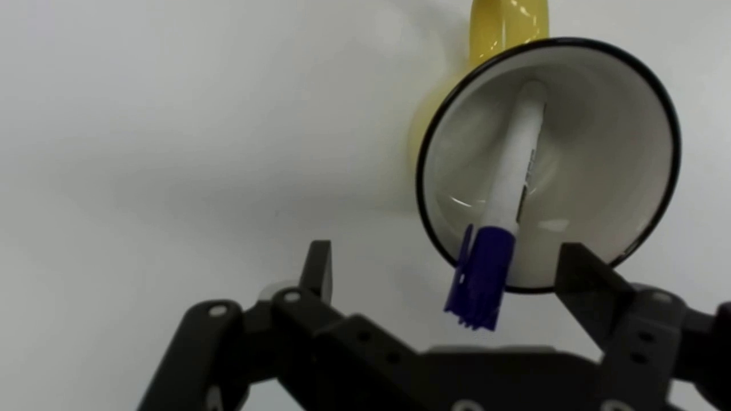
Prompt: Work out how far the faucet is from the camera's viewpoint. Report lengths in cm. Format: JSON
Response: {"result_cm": null}

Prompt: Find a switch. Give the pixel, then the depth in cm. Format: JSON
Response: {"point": null, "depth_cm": null}

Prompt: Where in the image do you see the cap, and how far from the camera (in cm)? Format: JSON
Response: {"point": [485, 268], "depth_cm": 15.5}

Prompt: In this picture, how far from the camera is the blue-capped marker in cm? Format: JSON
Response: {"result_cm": 17.7}

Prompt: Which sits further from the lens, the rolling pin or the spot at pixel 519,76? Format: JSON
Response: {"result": null}

